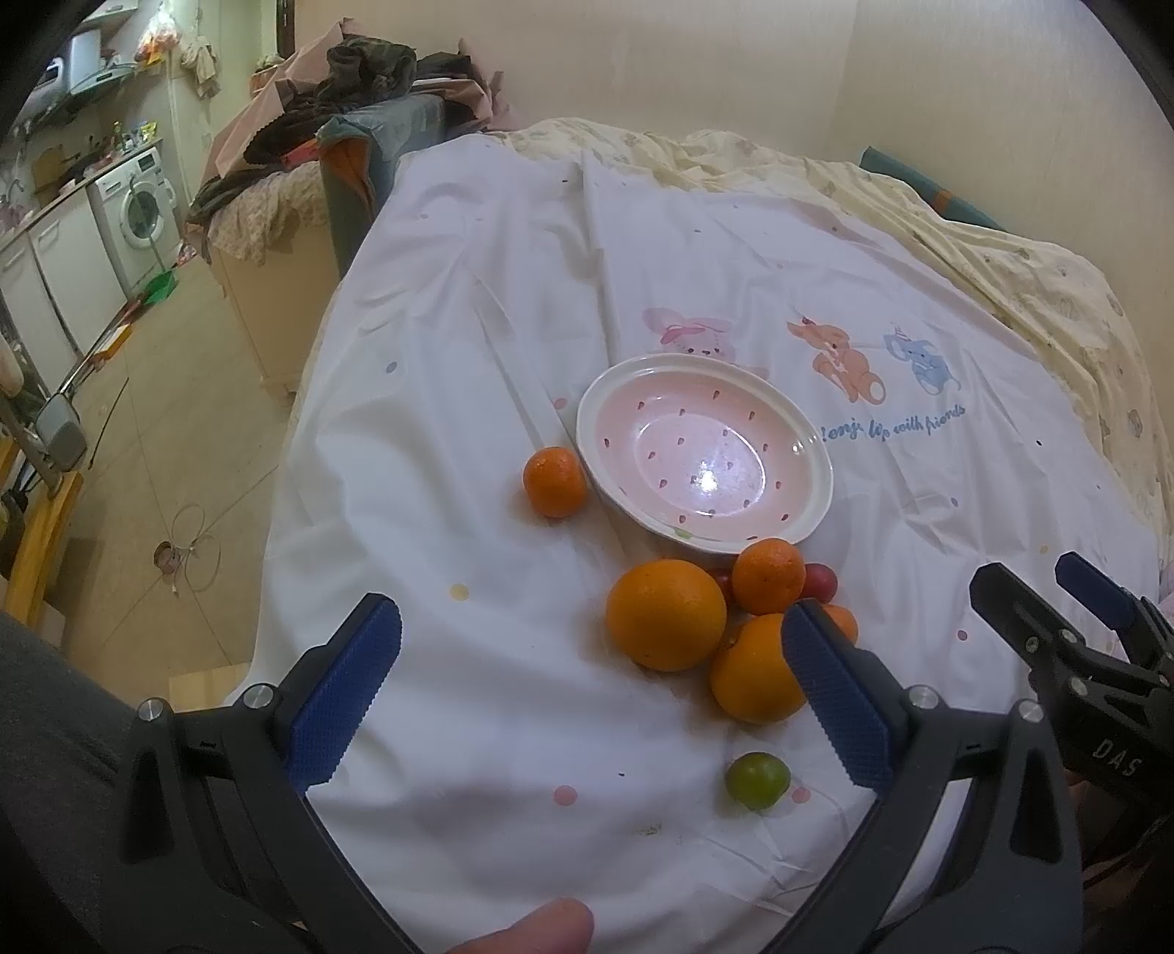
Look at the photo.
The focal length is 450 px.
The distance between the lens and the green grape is 17.2 centimetres.
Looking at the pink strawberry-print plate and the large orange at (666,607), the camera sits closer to the large orange.
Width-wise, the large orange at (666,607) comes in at 6.2 centimetres.
